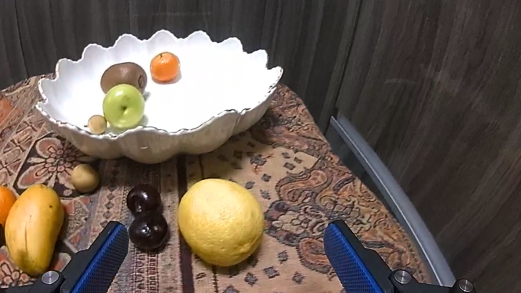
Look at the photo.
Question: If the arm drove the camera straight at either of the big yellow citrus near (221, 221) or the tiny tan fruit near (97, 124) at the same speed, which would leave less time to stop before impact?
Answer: The big yellow citrus

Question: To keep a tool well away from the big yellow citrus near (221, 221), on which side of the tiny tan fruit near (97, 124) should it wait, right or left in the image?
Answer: Left

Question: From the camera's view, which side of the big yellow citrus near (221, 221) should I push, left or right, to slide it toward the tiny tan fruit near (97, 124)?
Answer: Right

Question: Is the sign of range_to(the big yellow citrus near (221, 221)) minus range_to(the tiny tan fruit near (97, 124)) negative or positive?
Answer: Negative

